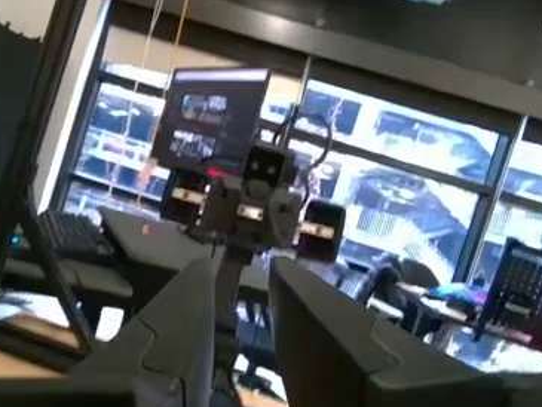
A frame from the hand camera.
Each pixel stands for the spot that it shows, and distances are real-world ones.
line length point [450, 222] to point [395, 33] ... 1.50 m
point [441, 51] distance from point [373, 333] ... 4.12 m
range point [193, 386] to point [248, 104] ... 1.23 m
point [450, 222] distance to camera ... 3.95 m
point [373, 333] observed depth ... 0.07 m
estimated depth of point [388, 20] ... 3.78 m
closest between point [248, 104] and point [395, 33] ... point [248, 104]
